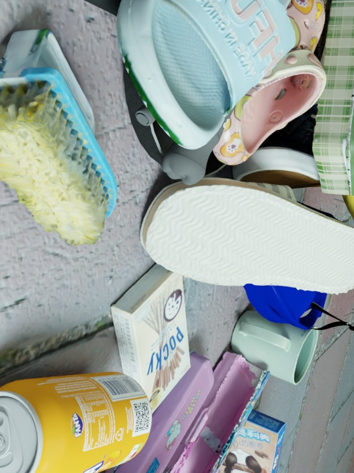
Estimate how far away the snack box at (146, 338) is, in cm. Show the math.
Edge pixels: (143, 274), (155, 410)
True size ~ 13.8 cm
Apparent size = sqrt((155 - 143)**2 + (410 - 274)**2) = 137 px
Focal length ~ 600 px
Distance = focal length * true size / apparent size = 600 * 13.8 / 137 = 60.4 cm
